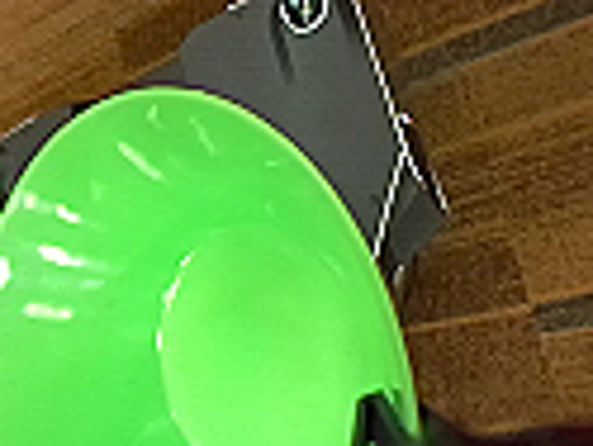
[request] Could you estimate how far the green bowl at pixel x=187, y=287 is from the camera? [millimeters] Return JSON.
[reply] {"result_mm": 184}
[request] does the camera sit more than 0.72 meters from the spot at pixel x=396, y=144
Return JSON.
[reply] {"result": false}
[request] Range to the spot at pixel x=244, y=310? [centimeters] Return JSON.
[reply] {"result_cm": 17.1}
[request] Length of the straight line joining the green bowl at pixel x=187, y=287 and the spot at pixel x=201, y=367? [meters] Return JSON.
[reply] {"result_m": 0.033}
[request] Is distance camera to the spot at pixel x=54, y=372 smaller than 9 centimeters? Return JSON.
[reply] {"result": false}
